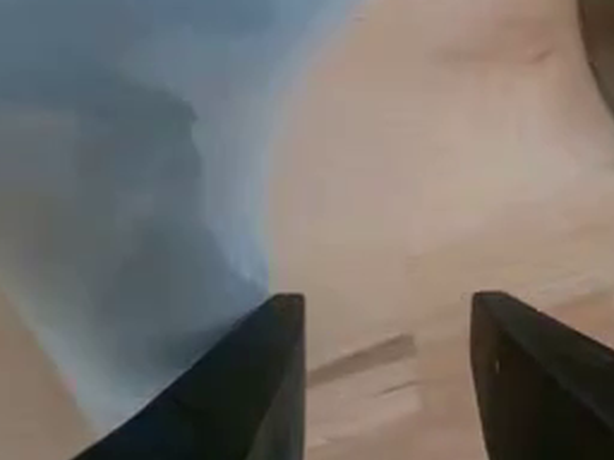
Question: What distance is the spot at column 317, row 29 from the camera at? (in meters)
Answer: 0.140 m.

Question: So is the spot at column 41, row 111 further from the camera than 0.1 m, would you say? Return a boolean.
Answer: True

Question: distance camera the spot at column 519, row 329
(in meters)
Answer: 0.090 m.

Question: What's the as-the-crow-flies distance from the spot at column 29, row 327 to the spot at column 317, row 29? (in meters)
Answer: 0.072 m.

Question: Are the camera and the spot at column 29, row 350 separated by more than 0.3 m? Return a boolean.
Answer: False

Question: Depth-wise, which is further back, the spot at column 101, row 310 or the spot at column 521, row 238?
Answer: The spot at column 521, row 238.

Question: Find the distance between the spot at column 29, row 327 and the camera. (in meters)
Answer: 0.130 m.

